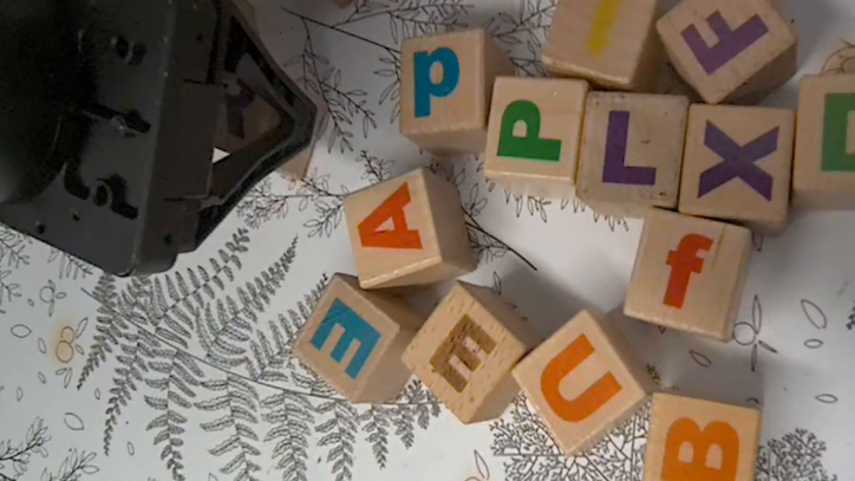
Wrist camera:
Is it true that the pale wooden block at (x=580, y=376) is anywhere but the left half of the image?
yes
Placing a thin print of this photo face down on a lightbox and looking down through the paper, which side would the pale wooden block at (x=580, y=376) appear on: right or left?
left
